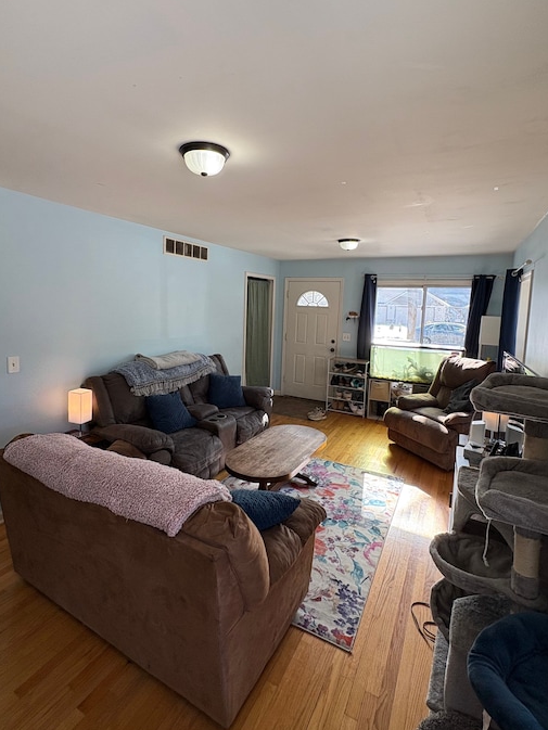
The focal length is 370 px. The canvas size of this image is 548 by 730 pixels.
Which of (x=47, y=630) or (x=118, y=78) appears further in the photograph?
(x=47, y=630)

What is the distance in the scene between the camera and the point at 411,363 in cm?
562

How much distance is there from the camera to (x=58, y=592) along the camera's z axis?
6.54 feet

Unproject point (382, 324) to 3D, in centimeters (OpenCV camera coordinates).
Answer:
(167, -66, 590)

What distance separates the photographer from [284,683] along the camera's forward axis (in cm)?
179

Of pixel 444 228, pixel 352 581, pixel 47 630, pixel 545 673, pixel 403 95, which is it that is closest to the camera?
pixel 545 673

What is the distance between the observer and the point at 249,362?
6.09 meters

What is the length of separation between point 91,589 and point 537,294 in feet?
11.6

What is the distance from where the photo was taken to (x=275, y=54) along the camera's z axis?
3.48ft

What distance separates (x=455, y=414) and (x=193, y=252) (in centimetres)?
346

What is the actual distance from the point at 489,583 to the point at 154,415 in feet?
9.24

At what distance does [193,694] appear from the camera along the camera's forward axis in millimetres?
1598

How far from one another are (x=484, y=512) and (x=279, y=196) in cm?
221

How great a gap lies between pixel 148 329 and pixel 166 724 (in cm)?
311

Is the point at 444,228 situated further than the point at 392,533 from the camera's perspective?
Yes

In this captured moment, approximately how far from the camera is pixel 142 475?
61.2 inches

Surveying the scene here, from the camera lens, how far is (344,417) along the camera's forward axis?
5830 millimetres

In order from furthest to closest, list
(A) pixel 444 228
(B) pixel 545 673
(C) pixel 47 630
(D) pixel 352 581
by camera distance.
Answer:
(A) pixel 444 228 → (D) pixel 352 581 → (C) pixel 47 630 → (B) pixel 545 673

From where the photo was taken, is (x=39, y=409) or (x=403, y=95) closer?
(x=403, y=95)

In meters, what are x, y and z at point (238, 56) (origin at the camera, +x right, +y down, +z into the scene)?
(-0.11, -0.95, 1.07)

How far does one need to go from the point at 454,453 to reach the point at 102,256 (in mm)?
3942

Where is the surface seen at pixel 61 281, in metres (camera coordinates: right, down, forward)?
(-1.76, -0.70, 2.94)

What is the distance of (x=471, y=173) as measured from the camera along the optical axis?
81.3 inches
